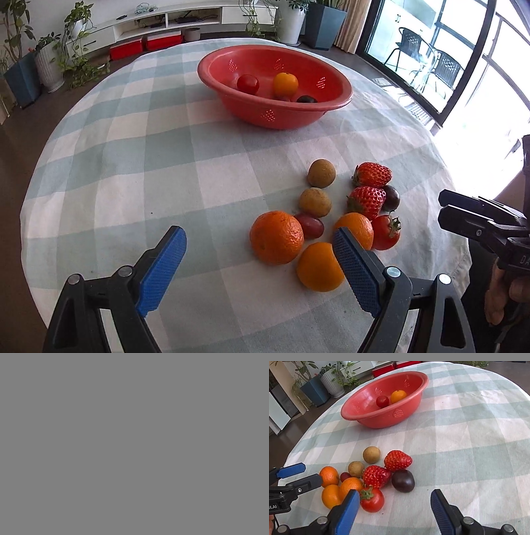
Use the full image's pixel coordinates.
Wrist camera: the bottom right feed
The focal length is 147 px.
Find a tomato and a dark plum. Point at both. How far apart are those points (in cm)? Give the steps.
Tomato: at (372, 498), depth ~ 16.3 cm
Dark plum: at (402, 481), depth ~ 17.2 cm
Difference across the image ~ 4.1 cm
Depth difference = 17.2 - 16.3 = 0.9 cm
Straight-line distance = sqrt(difference across the image**2 + depth difference**2) = sqrt(4.1**2 + 0.9**2) = 4.2 cm
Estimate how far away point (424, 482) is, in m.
0.18
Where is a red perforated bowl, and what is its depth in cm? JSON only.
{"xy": [370, 417], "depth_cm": 22.7}
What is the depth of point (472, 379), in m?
0.30
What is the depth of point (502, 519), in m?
0.11
